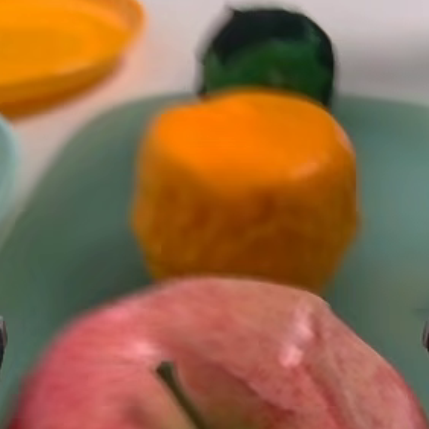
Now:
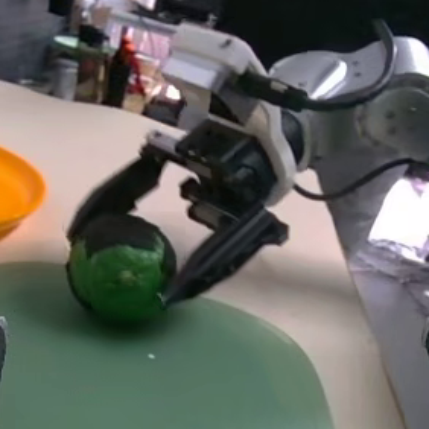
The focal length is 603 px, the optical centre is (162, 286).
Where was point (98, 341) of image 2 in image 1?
hidden
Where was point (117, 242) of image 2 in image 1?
[257, 38]
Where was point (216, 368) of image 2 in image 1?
[401, 176]
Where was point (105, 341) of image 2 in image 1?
hidden
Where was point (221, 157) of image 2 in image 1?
out of view
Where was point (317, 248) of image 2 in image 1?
out of view
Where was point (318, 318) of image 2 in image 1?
out of view
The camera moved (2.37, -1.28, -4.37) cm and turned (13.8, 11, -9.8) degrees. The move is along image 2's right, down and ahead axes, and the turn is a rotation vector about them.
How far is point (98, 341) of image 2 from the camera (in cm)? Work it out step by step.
Match in image 1: hidden, so can't triangulate
Depth by eye ~ 30.8 cm
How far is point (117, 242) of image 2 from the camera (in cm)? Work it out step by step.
Match in image 1: (257, 38)
Lens distortion: small
Corrected for the turn = (257, 38) rotated by (-13.8, -11, 9.8) degrees = (164, 206)
Parallax in x = 164 - 117 = 47 px
Pixels from centre = 164 - 162 = 2 px
Depth = (focal length * move right - pixels from centre * move ahead) / parallax = (603 * 2.37 - 2 * (-4.37)) / 47 = (1429.11 - (-8.74)) / 47 = 1437.85 / 47 = 30.6 cm
